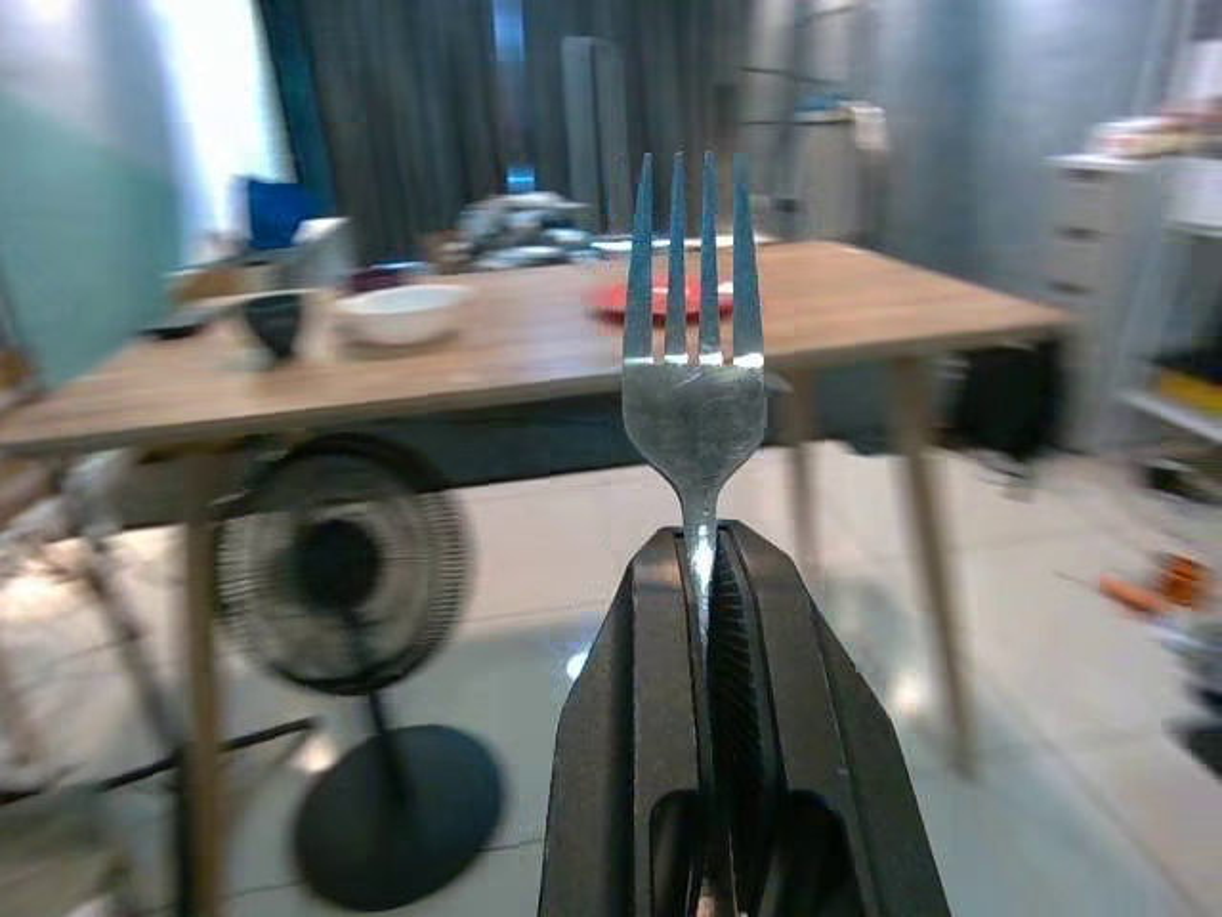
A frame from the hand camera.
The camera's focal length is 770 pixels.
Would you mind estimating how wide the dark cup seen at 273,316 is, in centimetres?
5.1
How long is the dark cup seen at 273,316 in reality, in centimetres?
7.4
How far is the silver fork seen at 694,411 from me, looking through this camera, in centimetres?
11.7
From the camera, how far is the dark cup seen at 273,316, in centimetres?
86.9
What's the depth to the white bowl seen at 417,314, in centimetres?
90.1
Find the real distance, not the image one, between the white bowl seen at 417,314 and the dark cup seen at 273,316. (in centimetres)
15.8
